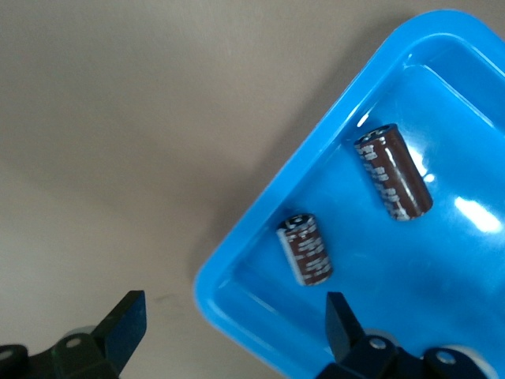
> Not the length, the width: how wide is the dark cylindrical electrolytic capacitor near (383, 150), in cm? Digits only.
2.8
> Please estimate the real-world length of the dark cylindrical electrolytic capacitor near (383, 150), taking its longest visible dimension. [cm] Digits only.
6.4
